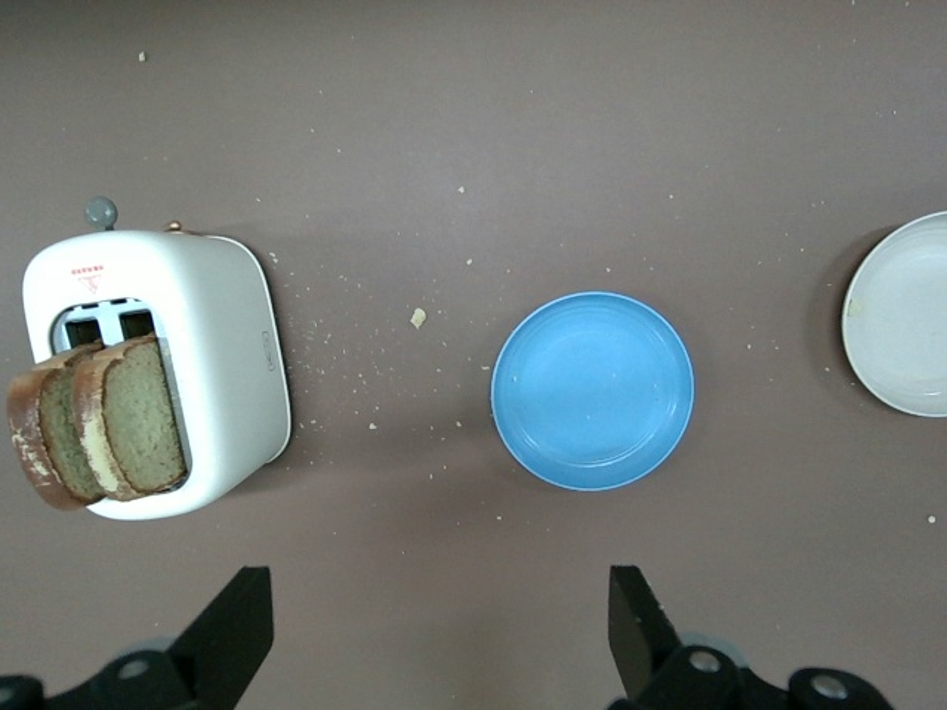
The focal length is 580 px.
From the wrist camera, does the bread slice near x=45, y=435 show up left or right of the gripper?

I'm going with left.

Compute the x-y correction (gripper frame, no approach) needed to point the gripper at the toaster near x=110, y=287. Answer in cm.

Move the gripper 25.9cm to the left and 9.3cm up.

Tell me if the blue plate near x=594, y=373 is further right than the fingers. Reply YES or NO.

YES

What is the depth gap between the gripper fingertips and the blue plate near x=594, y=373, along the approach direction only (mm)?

Around 415mm to go.

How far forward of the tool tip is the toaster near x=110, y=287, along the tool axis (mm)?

260mm forward.

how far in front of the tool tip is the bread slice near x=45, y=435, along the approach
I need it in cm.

Roughly 19.7cm ahead of the tips.

